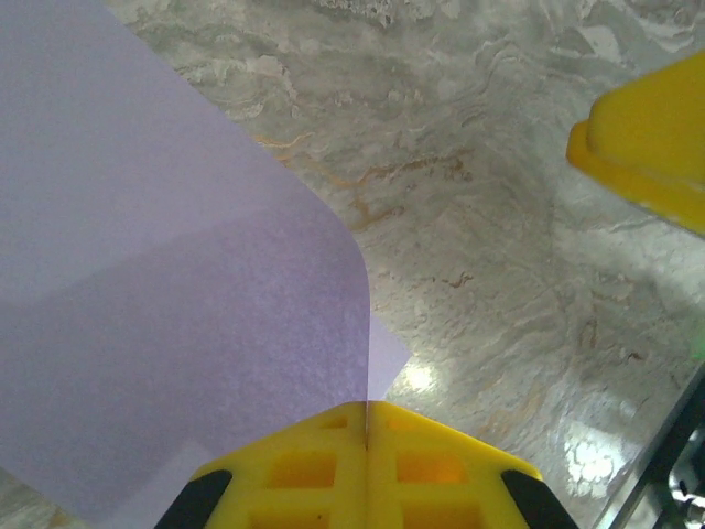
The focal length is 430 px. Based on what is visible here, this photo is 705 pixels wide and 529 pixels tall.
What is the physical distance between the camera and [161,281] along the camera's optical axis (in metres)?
0.13

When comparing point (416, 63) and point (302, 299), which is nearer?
point (302, 299)

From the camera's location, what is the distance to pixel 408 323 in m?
0.17

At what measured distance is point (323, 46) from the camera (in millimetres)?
156

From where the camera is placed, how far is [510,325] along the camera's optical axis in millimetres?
194

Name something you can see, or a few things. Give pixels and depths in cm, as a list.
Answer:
- sheet [165, 276]: 12.7 cm

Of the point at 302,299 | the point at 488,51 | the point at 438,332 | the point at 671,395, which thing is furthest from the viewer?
the point at 671,395

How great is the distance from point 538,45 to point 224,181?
17.2 cm

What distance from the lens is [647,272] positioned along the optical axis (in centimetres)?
24.7

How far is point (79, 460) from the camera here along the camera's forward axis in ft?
0.37

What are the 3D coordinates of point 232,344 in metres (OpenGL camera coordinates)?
(-0.038, -0.024, -0.132)

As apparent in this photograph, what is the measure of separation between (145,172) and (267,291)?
5.0 centimetres

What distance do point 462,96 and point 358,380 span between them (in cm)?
12.7

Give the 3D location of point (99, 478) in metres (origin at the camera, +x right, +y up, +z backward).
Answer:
(-0.070, -0.058, -0.115)

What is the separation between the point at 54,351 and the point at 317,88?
0.12 m

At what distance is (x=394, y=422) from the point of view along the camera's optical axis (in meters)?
0.08

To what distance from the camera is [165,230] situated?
12.8 centimetres

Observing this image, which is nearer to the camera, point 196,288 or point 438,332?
point 196,288
